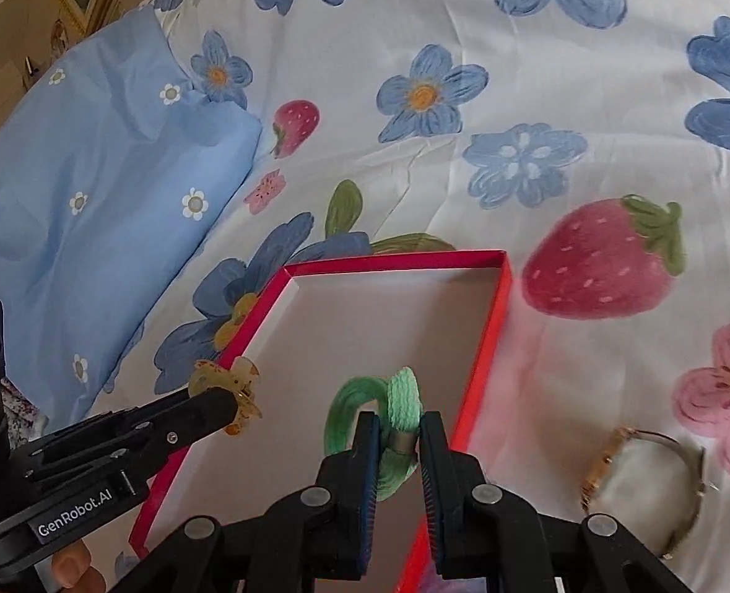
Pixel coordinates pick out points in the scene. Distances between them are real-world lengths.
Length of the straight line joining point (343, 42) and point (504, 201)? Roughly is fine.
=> approx 31 centimetres
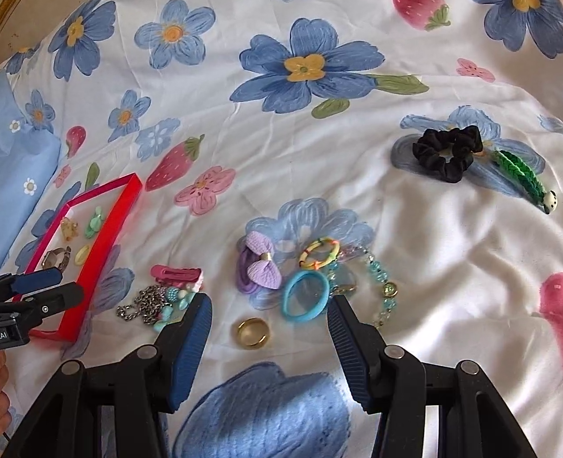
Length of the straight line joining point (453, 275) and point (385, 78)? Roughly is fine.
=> approx 33 centimetres
